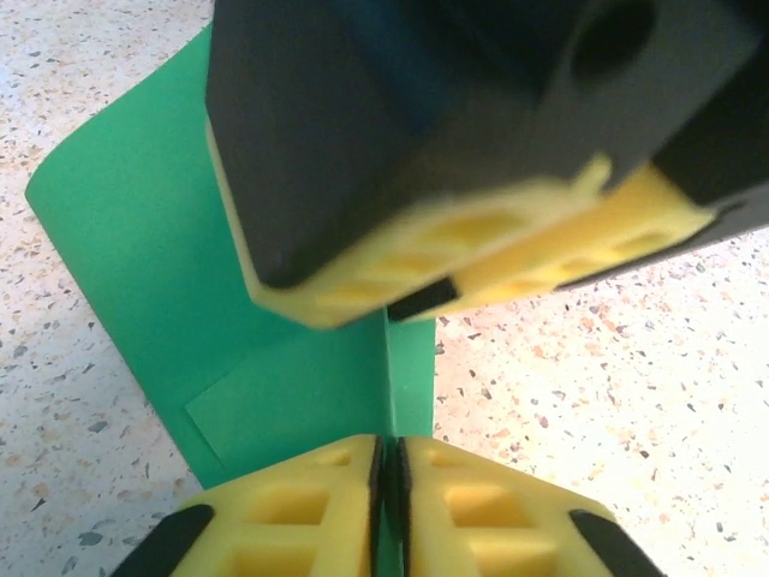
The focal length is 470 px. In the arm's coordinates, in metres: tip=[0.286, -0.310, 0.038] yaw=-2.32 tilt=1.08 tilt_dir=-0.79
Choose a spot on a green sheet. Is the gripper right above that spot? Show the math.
Green sheet: at (249, 390)
Spot straight below the gripper: (390, 459)
Gap right in the picture ≈ -0.037 m
Gap up in the picture ≈ 0.023 m
Picture right, in the arm's axes = (cos(yaw), sin(yaw)) = (cos(-2.32), sin(-2.32)) = (-0.681, -0.732)
Picture up, in the arm's axes = (-sin(yaw), cos(yaw)) = (0.732, -0.681)
Move = gap right × picture right + gap up × picture up = -0.037 × (-0.681, -0.732) + 0.023 × (0.732, -0.681) = (0.042, 0.011) m
New position = tip + move = (0.286, -0.310) + (0.042, 0.011) = (0.328, -0.299) m
Length of the move = √(0.042² + 0.011²) = 0.043 m
Lined up (within 0.02 m)? 0.043 ≥ 0.02, so no
